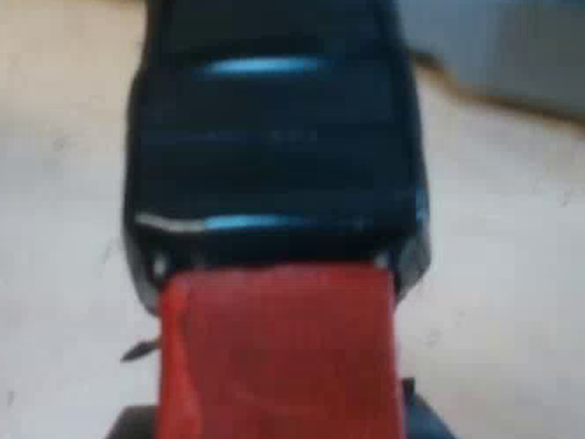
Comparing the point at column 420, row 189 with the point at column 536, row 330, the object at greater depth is the point at column 536, row 330.
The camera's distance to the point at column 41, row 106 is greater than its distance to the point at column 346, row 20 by 18 centimeters.
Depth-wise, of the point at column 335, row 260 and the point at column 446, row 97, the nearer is the point at column 335, row 260.
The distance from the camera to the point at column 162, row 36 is 10 centimeters.
